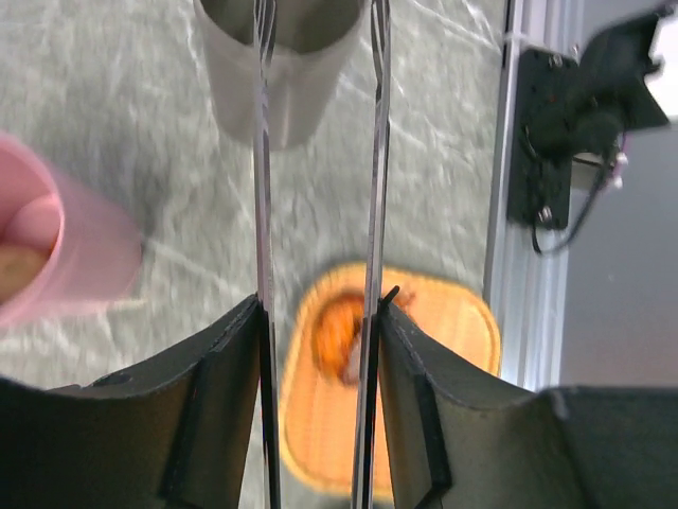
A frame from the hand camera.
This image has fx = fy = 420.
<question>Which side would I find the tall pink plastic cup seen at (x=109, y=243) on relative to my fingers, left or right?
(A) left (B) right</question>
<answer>(A)</answer>
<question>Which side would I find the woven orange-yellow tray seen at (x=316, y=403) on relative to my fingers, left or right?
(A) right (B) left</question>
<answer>(B)</answer>
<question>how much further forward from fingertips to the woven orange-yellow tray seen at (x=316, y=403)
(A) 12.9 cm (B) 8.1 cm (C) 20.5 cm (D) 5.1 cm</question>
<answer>(D)</answer>
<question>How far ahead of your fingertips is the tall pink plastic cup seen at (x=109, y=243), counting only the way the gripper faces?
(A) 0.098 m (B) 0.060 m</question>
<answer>(A)</answer>
